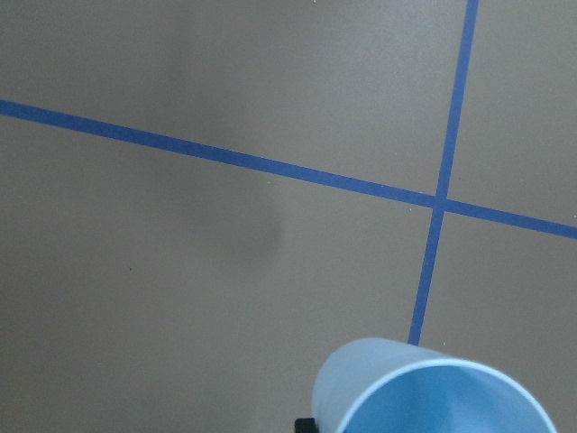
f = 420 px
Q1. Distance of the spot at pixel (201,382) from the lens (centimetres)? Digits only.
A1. 31.2

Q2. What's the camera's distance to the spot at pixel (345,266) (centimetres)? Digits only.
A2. 33.0

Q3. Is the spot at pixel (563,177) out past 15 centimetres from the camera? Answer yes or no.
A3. Yes

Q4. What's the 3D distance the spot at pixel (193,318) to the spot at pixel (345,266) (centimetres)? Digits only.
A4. 12.3

